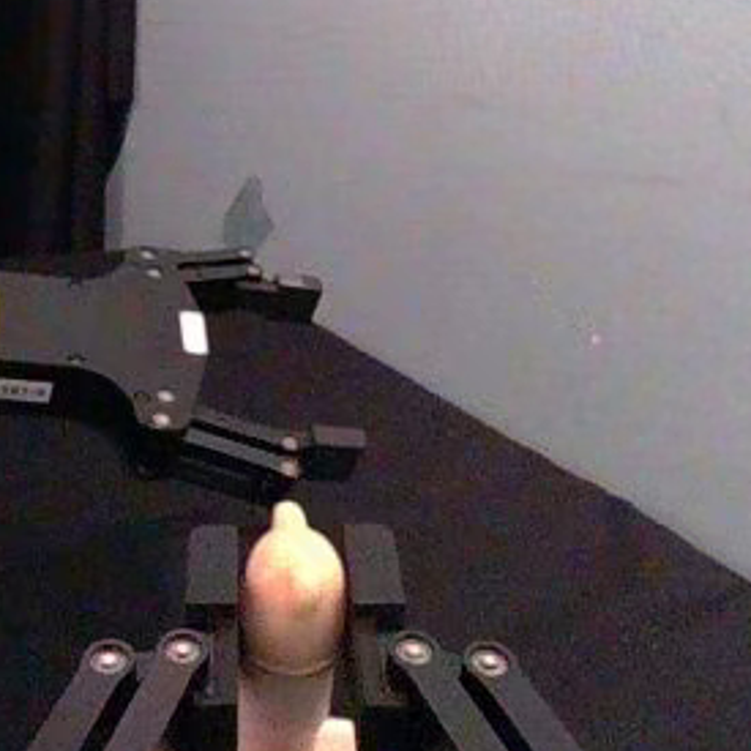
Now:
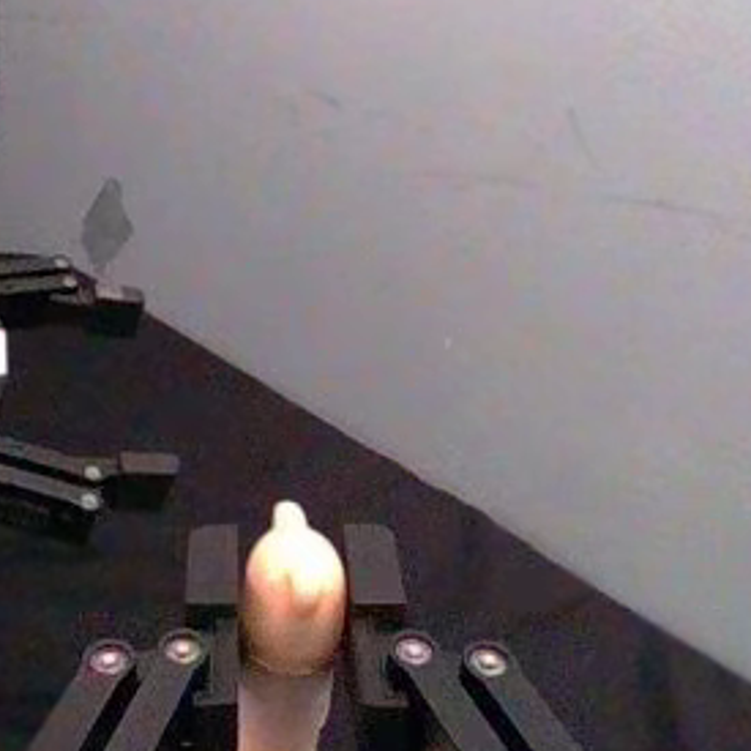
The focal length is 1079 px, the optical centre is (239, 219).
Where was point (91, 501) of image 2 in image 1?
[290, 469]
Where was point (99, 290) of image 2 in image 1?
[281, 279]
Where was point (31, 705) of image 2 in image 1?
hidden
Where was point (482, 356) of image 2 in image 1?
[628, 351]
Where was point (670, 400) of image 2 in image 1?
out of view
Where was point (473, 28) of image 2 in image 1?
[623, 32]
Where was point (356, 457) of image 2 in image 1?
[499, 448]
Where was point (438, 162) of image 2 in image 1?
[585, 162]
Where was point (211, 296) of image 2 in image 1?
[351, 291]
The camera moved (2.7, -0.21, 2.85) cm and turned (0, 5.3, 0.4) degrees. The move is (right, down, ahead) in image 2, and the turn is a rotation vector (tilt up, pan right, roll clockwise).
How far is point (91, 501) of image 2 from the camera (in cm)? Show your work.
Same point in image 1: (290, 469)
Lens distortion: small
With the camera's turn undone = (290, 469) rotated by (0, -5.3, -0.4) degrees = (192, 469)
Disparity in x = 192 - 91 = 101 px
Pixels from centre = 192 - 239 = -47 px
Depth = (focal length * move right - pixels from centre * move ahead) / disparity = (1079 * 2.7 - (-47) * 2.85) / 101 = (2913.3 - (-133.95)) / 101 = 3047.25 / 101 = 30.2 cm
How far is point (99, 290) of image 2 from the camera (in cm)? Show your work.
Same point in image 1: (281, 279)
Lens distortion: small
With the camera's turn undone = (281, 279) rotated by (0, -5.3, -0.4) degrees = (182, 279)
Disparity in x = 182 - 99 = 83 px
Pixels from centre = 182 - 239 = -57 px
Depth = (focal length * move right - pixels from centre * move ahead) / disparity = (1079 * 2.7 - (-57) * 2.85) / 83 = (2913.3 - (-162.45)) / 83 = 3075.75 / 83 = 37.1 cm
